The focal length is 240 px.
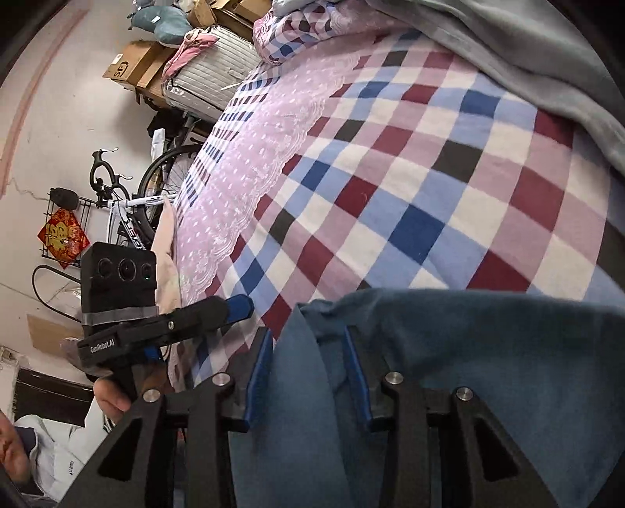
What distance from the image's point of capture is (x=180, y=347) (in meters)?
0.252

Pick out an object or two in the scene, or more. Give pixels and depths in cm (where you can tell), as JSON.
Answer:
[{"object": "pale suitcase", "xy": [211, 75], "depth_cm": 70.9}, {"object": "bicycle", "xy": [128, 203], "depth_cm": 101.3}, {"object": "pale sleeve", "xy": [95, 418]}]

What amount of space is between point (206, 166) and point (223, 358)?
422 millimetres

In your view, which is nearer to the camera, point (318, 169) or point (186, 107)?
point (318, 169)

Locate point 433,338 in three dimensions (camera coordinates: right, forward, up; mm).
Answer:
(51, 85, -27)

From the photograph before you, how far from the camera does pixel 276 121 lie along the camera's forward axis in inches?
10.55

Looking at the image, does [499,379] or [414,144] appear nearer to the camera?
[499,379]

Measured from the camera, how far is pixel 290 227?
0.582 ft

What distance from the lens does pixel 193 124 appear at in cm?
117.2

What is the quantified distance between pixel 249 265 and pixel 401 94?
0.186m

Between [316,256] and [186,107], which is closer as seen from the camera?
[316,256]

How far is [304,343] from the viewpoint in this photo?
4.94 inches

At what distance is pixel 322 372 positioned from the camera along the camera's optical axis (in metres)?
0.115

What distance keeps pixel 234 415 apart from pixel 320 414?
0.060m

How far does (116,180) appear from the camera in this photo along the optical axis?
106.6cm

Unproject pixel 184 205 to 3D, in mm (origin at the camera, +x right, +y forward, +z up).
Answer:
(-262, 449, 140)

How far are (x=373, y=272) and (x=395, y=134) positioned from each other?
93 millimetres

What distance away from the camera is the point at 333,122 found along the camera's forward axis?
0.181 meters
